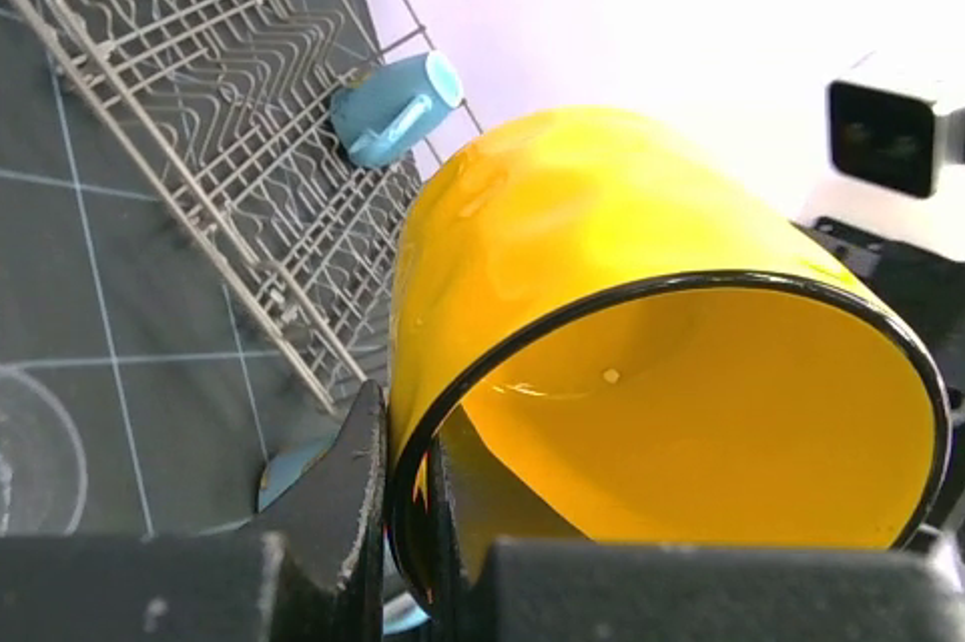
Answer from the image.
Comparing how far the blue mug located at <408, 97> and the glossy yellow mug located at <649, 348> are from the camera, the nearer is the glossy yellow mug.
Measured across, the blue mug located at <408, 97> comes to 8 cm.
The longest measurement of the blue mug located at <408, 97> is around 12 cm.
